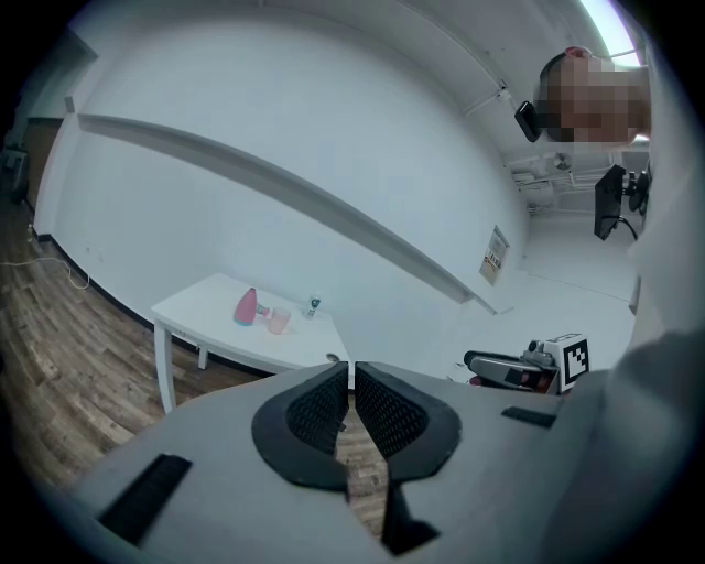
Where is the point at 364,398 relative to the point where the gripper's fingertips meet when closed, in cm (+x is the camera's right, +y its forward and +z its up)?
(-0.2, -1.7, -2.0)

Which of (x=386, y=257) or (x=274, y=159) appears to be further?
(x=386, y=257)

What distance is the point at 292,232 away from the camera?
1.038 metres

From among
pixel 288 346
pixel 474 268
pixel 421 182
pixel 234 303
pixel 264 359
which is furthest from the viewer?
pixel 474 268

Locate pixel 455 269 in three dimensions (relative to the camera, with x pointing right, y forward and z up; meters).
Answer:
(0.886, 1.318, 0.114)

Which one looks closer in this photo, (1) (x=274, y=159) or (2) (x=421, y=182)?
(1) (x=274, y=159)

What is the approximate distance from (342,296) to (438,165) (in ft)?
4.228

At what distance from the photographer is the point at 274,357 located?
1.740ft

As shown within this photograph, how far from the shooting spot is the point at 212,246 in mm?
894

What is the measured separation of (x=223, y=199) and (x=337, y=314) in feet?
3.744

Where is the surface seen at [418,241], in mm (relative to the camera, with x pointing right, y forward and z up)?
(467, 1149, 296)

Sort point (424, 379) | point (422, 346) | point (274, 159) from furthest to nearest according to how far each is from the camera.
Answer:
point (422, 346) > point (274, 159) > point (424, 379)

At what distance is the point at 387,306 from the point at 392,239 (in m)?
0.551

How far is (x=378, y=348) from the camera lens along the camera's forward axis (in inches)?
56.56

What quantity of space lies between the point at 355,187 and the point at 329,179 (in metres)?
0.163

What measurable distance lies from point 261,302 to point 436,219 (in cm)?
133.4

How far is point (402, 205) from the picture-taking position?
1057mm

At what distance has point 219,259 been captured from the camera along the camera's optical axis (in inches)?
36.50

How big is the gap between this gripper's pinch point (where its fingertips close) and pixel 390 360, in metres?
1.610

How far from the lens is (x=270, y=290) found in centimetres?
106.7

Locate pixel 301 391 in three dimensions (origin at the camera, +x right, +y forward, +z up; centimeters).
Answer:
(-2.5, 6.8, -5.1)

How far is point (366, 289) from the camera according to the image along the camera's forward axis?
1.276 meters

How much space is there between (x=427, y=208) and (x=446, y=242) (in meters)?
0.325

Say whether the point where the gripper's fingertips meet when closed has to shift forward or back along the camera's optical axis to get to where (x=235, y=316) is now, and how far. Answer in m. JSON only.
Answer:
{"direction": "forward", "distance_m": 0.476}

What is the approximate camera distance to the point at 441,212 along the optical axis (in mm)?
1159

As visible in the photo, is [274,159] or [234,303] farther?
[274,159]

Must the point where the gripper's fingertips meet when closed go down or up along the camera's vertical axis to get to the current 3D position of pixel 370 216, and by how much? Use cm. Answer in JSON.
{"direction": "up", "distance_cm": 47.2}
